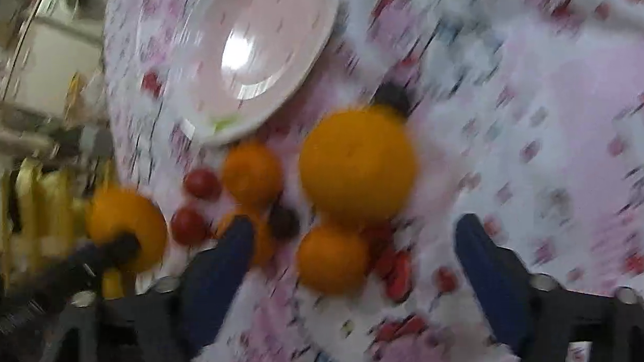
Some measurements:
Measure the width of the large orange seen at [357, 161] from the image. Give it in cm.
about 6.1 cm
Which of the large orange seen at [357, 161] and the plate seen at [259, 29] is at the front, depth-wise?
the large orange
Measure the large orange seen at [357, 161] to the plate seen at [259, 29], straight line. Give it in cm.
about 18.4 cm
